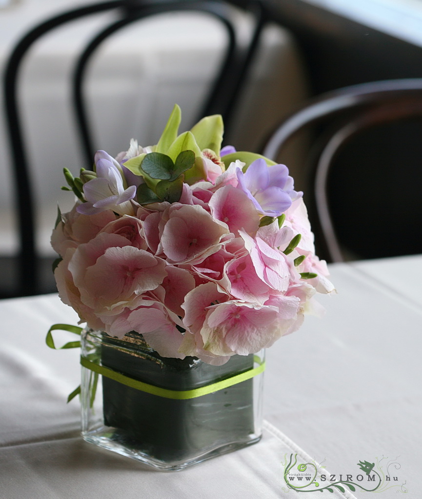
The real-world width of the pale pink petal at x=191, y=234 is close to 3.6 centimetres.
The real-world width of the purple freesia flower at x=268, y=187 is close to 3.5 centimetres.
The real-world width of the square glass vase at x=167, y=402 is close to 6.5 centimetres.
